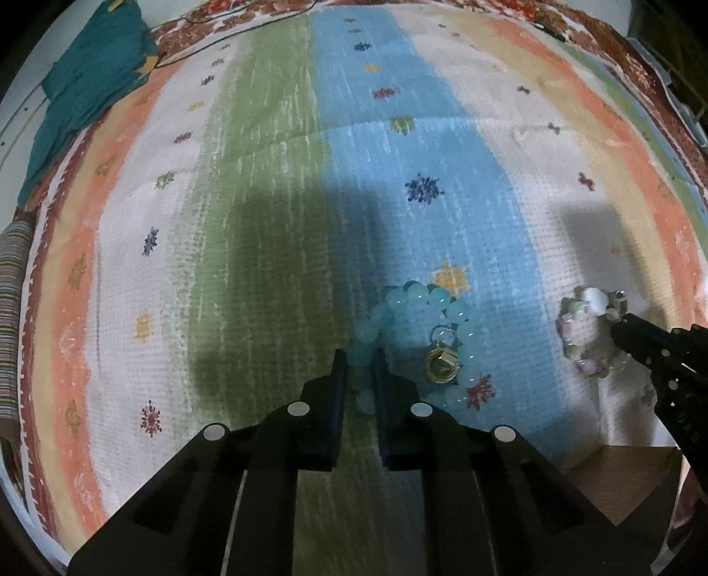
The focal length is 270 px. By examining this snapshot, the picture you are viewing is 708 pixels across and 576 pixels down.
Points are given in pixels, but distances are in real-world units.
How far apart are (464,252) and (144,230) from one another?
0.723ft

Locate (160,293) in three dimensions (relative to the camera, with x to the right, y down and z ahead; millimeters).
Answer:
(-124, 0, 137)

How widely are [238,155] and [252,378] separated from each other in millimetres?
155

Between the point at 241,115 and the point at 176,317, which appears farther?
the point at 241,115

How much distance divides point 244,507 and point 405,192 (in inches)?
6.34

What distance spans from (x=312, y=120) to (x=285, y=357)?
0.170m

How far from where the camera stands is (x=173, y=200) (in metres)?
0.158

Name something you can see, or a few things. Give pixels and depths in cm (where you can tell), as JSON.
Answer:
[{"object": "mixed bracelet", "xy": [584, 310]}, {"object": "multicoloured striped cloth", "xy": [283, 186], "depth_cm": 15.7}, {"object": "gold charm", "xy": [441, 367], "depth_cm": 12.5}, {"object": "brown cardboard box", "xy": [629, 483]}, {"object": "pale blue bead bracelet", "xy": [443, 306]}, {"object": "teal cloth", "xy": [93, 75]}]

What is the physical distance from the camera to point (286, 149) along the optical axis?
6.59 inches

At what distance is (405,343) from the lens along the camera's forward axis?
0.129m

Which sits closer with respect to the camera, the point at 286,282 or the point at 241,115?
the point at 286,282

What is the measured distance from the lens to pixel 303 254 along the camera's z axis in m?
0.143

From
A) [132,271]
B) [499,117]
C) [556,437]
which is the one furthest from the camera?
[499,117]

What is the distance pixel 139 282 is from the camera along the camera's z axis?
0.141 metres

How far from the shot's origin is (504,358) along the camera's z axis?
0.124m

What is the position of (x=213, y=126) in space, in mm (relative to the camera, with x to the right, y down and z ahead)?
(-130, -147, 183)

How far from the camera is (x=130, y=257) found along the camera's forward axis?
0.147 m

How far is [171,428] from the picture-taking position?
0.371 ft
